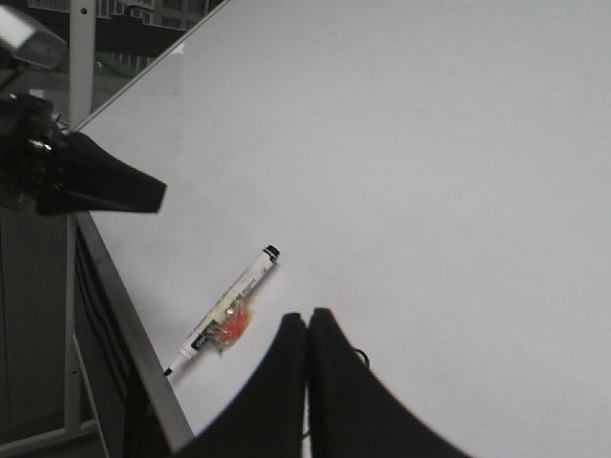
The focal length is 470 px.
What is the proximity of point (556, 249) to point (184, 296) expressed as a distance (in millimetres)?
324

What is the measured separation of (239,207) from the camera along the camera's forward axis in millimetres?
502

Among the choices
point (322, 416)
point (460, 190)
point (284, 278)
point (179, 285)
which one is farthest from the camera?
point (179, 285)

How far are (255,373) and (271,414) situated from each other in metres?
0.014

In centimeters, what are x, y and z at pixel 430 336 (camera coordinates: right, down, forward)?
(8.3, 8.0, 32.0)

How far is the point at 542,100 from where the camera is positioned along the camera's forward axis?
1.295 ft

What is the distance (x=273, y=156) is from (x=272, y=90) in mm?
130

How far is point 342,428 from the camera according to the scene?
0.066m

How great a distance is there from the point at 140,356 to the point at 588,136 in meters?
0.417

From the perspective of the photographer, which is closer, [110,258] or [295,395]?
[295,395]

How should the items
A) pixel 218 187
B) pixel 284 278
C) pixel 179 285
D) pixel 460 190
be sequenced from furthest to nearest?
1. pixel 218 187
2. pixel 179 285
3. pixel 284 278
4. pixel 460 190

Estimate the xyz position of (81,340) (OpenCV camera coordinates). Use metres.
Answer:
(-0.461, 0.245, 0.954)

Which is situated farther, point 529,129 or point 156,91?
point 156,91

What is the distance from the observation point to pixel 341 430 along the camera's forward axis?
0.066 meters

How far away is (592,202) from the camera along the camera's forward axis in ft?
1.061

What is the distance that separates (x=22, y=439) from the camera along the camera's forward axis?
117.4 centimetres

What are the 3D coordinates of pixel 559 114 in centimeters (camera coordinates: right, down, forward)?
(20.1, -8.4, 37.9)

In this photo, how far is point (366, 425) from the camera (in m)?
0.067

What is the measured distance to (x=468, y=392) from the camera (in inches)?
11.37

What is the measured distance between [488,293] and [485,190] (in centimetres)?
9.0

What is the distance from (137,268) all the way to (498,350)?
1.256 feet

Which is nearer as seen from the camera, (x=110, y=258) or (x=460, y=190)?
(x=460, y=190)

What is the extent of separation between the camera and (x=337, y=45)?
1.980 ft
